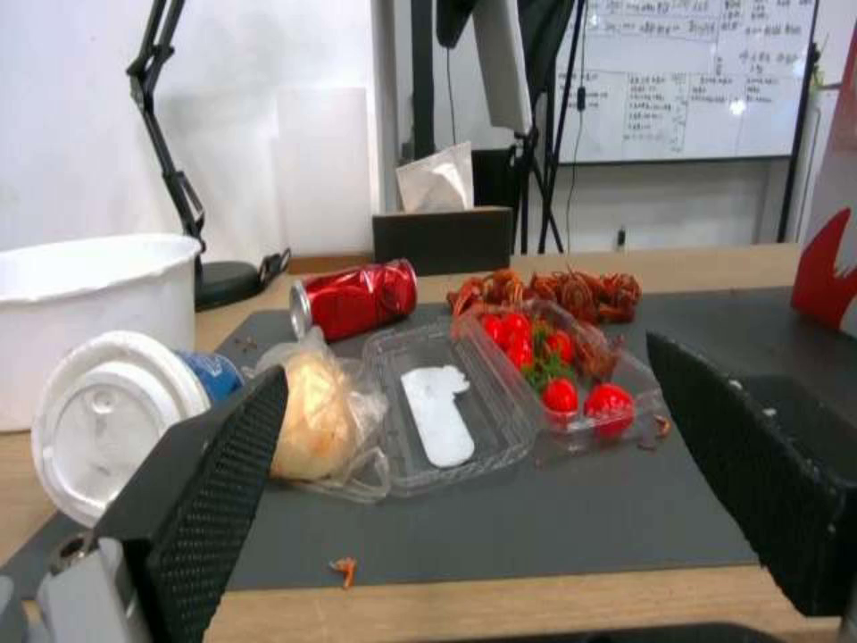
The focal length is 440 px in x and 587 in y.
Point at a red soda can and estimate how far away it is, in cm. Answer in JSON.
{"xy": [349, 302], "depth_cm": 48.7}
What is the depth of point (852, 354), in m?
0.407
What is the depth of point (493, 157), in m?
2.450
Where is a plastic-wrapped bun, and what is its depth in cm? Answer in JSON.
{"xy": [317, 443], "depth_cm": 27.5}
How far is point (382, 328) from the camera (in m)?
0.523
